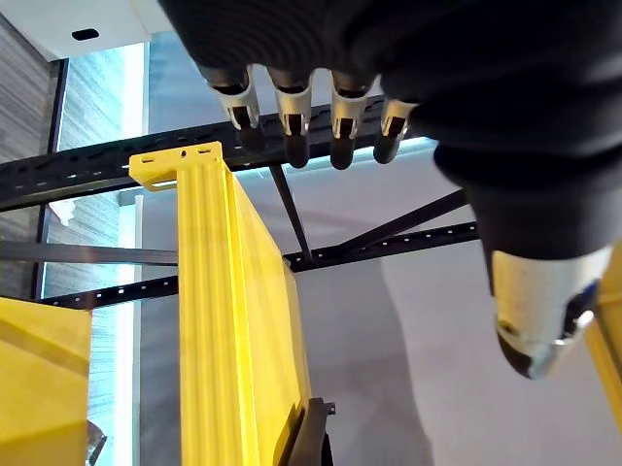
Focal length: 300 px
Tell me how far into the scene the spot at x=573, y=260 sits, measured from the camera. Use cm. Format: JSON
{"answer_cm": 6.1}
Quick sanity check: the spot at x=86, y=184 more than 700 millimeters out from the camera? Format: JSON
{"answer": false}
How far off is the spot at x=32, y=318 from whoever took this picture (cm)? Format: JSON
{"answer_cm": 50.5}
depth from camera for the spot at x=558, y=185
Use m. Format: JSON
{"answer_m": 0.053}
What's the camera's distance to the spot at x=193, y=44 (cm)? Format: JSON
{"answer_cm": 6.8}
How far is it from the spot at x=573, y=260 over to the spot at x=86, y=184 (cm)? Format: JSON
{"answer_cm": 38.7}
